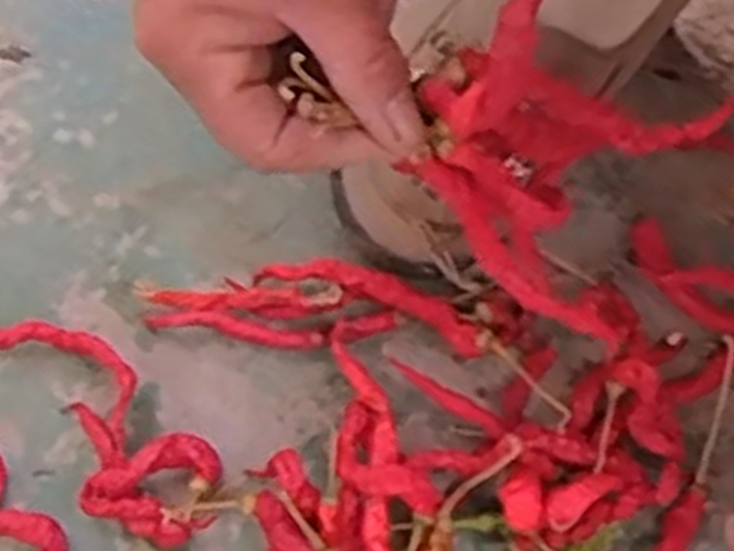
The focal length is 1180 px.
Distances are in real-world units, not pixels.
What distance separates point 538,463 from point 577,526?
0.026m

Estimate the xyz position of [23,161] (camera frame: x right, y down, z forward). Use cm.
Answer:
(-13.9, -4.6, 48.0)

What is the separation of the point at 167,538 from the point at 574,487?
0.480ft

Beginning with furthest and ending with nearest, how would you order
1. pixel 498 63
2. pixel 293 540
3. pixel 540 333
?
pixel 540 333 → pixel 293 540 → pixel 498 63

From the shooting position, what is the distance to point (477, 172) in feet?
1.121

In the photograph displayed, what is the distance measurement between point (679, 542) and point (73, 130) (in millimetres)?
287

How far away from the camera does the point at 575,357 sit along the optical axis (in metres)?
0.454

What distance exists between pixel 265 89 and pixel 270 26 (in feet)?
0.054

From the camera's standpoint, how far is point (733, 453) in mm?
446

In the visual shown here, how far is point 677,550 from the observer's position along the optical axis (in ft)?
1.396

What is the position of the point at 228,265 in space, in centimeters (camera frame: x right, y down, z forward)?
(-5.4, -0.4, 46.4)

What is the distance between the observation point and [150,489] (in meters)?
0.434

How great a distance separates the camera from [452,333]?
0.442 meters

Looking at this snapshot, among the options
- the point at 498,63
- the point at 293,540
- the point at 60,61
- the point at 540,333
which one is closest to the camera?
the point at 498,63

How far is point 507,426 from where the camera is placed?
42.5cm

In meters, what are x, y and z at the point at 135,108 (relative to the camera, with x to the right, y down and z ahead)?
(-0.095, -0.069, 0.486)

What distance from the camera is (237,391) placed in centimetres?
45.1

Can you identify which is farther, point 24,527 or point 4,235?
point 4,235

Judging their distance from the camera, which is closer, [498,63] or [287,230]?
[498,63]

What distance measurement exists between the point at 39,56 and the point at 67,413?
0.504ft

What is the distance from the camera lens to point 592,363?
17.92 inches

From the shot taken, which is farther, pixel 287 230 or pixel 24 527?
pixel 287 230

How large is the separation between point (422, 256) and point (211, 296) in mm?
83
